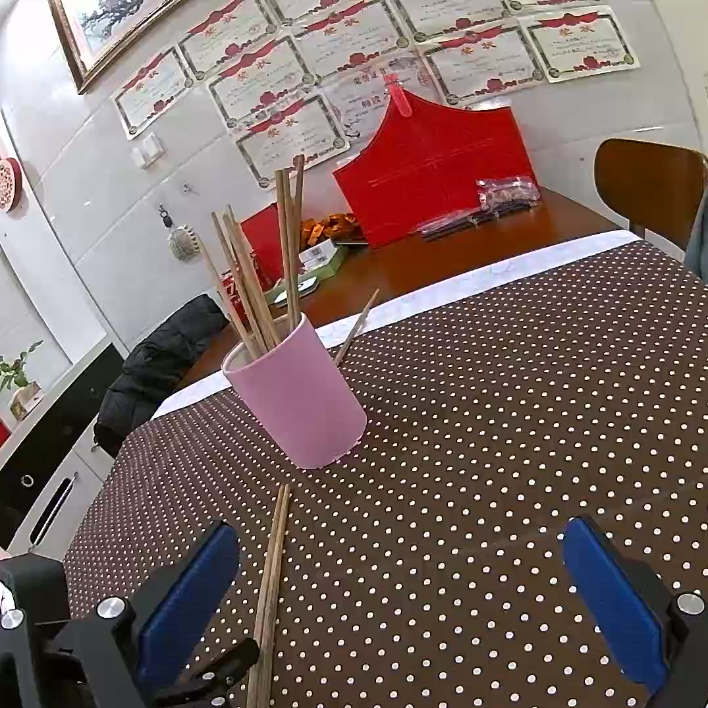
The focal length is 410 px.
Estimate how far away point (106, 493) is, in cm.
49.2
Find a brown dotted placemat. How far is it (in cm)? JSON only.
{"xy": [452, 700], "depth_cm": 15.4}
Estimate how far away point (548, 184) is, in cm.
90.8
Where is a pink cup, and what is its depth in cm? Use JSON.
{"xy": [295, 390], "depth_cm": 29.7}
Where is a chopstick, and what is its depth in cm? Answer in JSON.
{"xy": [365, 313], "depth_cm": 54.2}
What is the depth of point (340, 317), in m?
0.589
